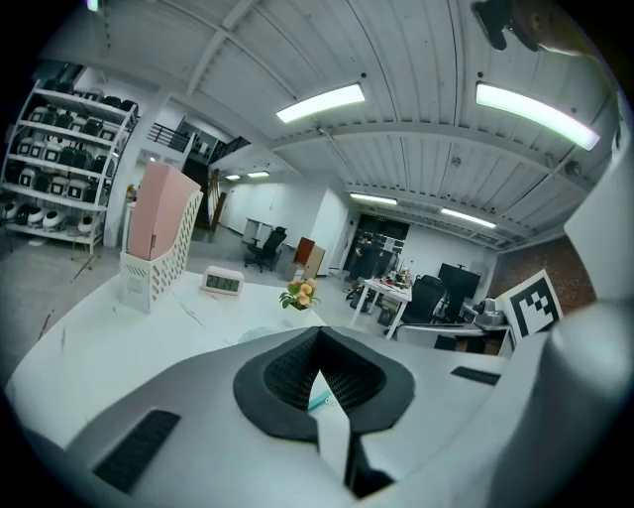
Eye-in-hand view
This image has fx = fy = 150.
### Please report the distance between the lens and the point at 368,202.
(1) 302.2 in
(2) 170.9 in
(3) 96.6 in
2

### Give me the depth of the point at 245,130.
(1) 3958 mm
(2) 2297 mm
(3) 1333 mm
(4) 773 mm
2

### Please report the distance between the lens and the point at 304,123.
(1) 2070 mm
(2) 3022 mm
1

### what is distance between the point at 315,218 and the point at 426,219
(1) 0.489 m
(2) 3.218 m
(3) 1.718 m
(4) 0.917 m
2

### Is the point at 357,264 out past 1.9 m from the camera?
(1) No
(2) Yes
2

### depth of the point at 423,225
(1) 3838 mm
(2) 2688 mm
1

